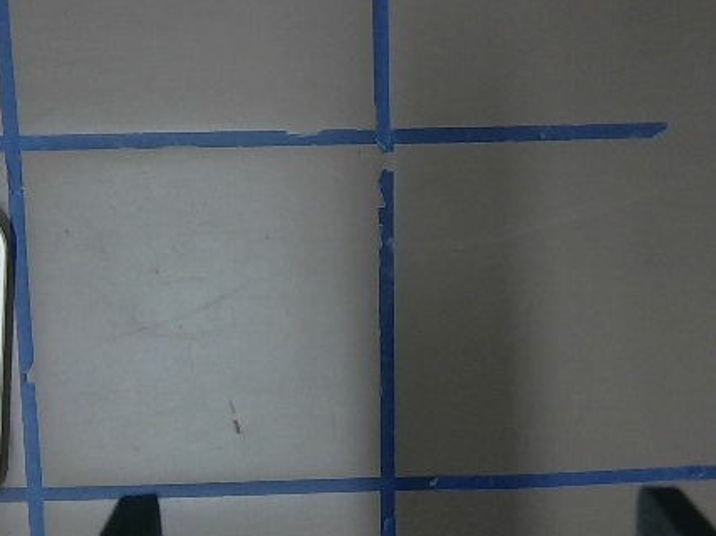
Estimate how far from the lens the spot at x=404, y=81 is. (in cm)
49.6 centimetres
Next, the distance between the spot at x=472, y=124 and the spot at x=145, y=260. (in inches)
9.1 inches
